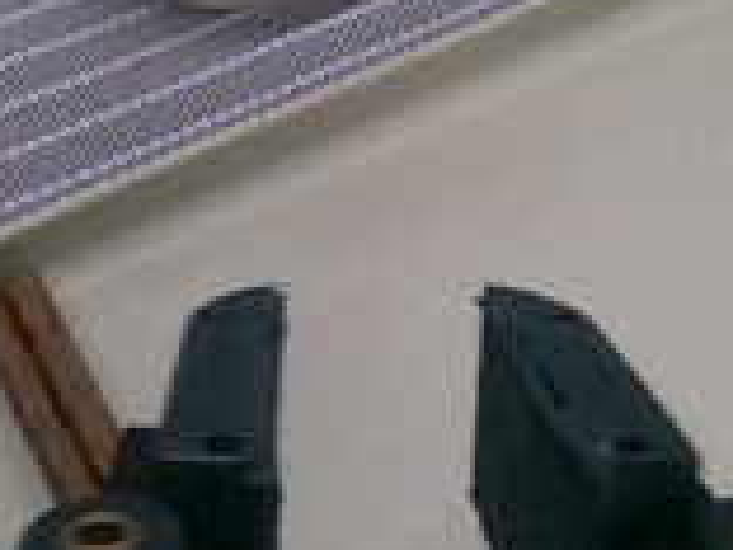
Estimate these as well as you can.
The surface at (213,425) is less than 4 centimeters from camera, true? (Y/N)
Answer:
N
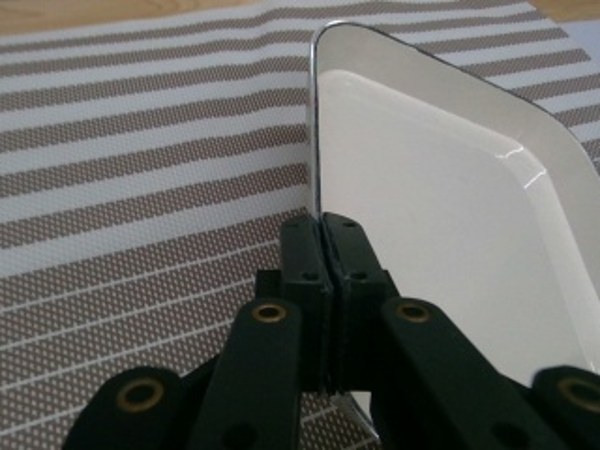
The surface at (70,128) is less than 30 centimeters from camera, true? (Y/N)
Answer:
Y
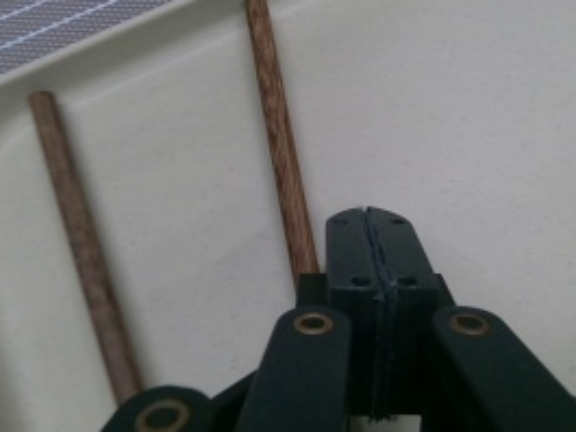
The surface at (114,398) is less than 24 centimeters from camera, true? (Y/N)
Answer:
Y
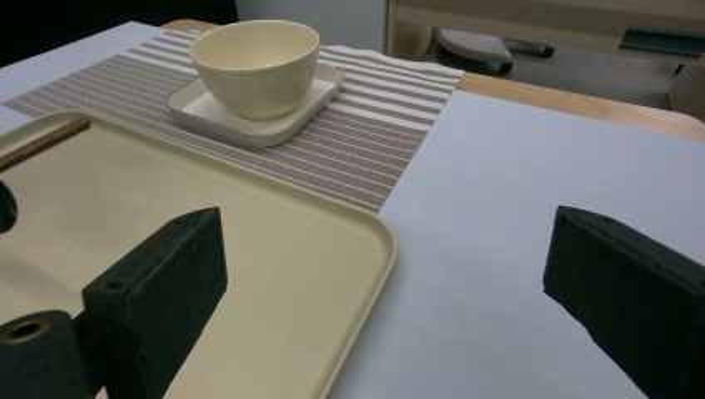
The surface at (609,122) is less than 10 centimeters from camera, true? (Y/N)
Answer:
N
